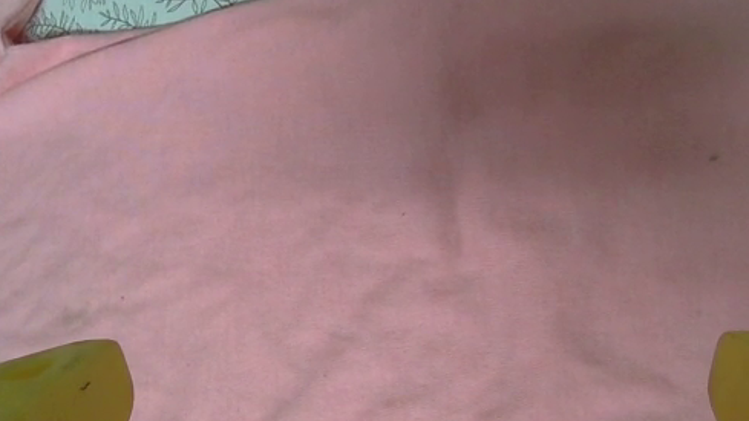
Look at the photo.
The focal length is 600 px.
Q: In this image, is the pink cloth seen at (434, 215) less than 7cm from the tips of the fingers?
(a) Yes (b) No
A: b
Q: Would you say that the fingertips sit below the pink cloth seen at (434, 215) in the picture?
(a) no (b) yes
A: b
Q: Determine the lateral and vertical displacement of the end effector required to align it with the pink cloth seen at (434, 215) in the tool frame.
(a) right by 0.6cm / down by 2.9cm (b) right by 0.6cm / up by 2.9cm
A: a
